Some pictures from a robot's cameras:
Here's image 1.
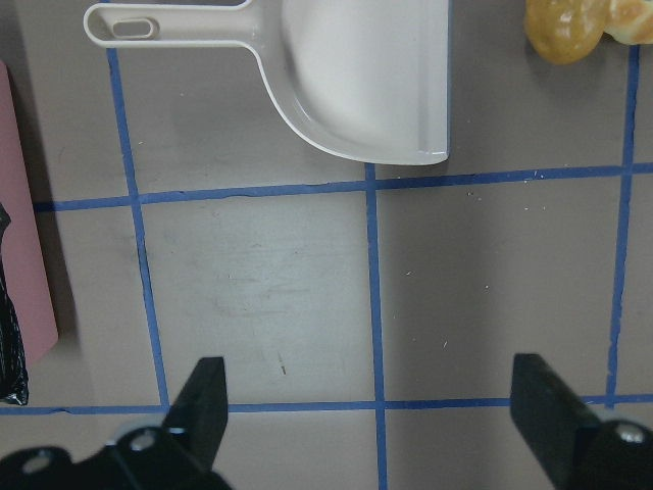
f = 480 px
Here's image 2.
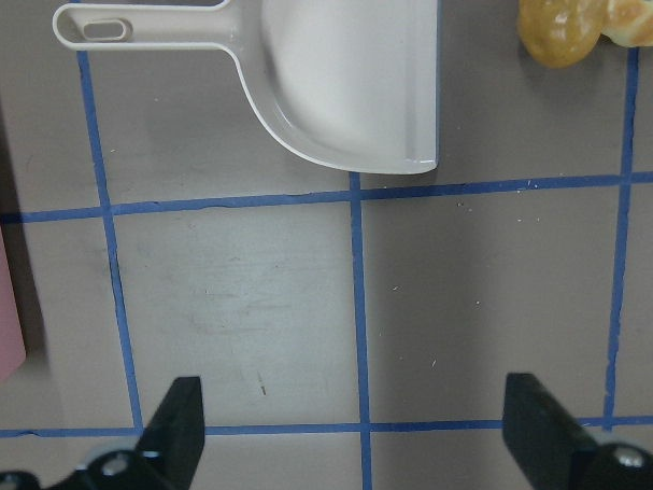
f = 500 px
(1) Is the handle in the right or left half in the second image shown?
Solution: left
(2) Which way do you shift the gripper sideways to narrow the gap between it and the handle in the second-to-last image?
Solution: left
